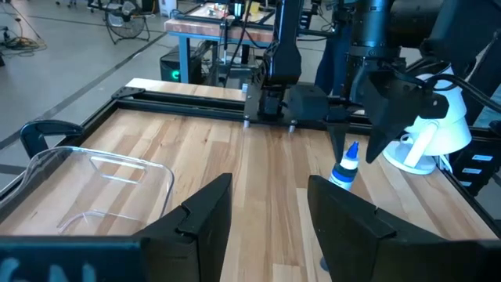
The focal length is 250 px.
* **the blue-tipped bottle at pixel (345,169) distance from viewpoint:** 37 cm
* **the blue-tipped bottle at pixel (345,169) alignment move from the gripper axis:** right: 13 cm, down: 11 cm
